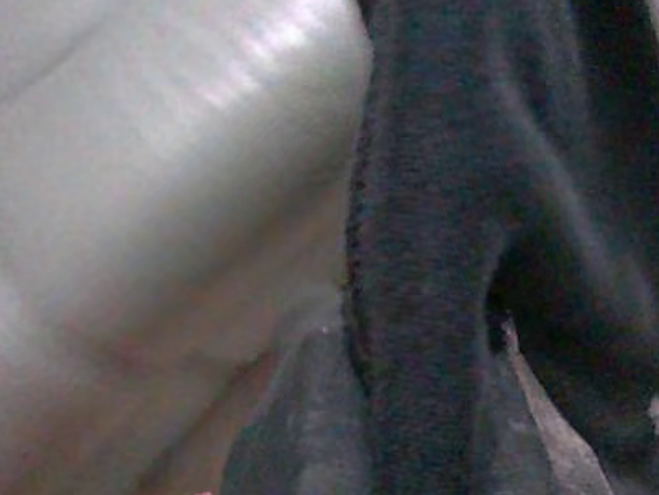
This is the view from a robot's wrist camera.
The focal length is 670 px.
Depth estimate for pixel (123, 25), please.
Depth: 52.1 centimeters.

Depth estimate for pixel (374, 459), please.
Depth: 6.0 centimeters.

Depth estimate for pixel (394, 22), please.
Depth: 6.6 centimeters.

Depth estimate for pixel (413, 292), please.
Depth: 6.1 centimeters.

Depth estimate for pixel (118, 317), please.
Depth: 47.5 centimeters.

Depth estimate for pixel (7, 197), please.
Depth: 50.7 centimeters.

